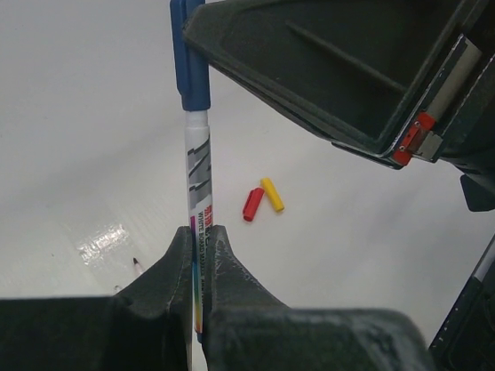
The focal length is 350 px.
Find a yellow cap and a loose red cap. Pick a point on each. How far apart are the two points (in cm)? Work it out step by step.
Yellow cap: pixel (272, 194), depth ≈ 39.8 cm
Loose red cap: pixel (252, 204), depth ≈ 38.4 cm
Offset across the image ≈ 2.6 cm
Depth offset = 39.8 - 38.4 = 1.4 cm
Distance = sqrt(offset across the image^2 + depth offset^2) = sqrt(2.6^2 + 1.4^2) = 3.0 cm
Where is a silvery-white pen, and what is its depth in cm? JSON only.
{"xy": [199, 181], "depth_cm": 12.8}
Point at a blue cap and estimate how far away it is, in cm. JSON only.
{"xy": [190, 52], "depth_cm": 11.7}
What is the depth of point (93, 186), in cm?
35.3
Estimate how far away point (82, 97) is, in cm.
41.2
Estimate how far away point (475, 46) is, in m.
0.121
